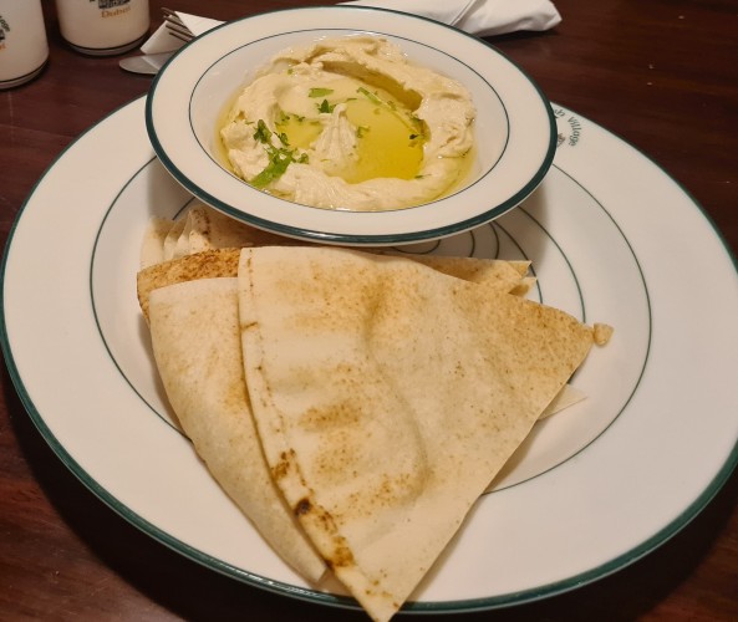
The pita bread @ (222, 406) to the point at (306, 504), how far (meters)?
About 0.05 m

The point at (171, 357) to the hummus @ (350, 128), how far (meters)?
About 0.15 m

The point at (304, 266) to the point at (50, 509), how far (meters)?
About 0.12 m

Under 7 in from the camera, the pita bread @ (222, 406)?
No

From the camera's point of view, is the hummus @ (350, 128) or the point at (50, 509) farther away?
The hummus @ (350, 128)

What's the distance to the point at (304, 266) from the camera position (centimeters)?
About 39 cm

